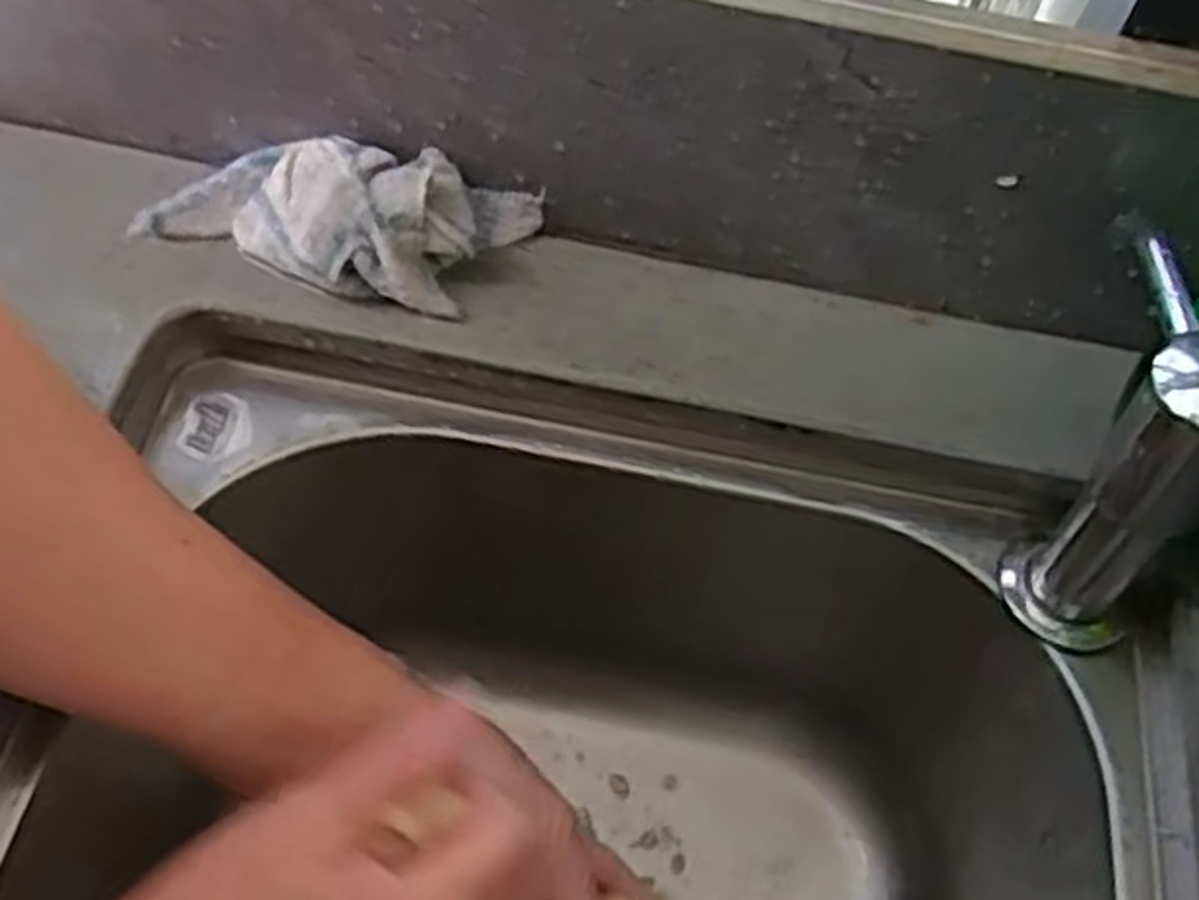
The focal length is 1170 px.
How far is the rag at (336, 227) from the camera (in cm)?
42.0
